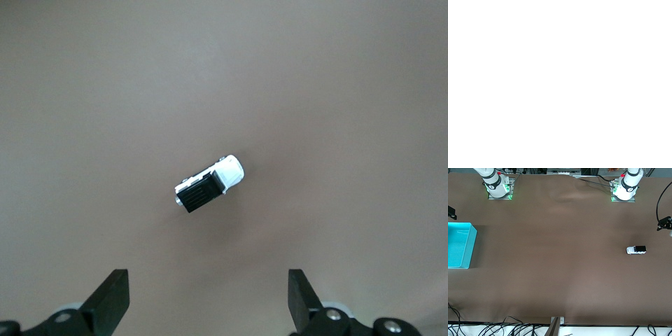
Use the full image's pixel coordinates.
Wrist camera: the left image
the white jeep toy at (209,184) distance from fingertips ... 30.0 centimetres
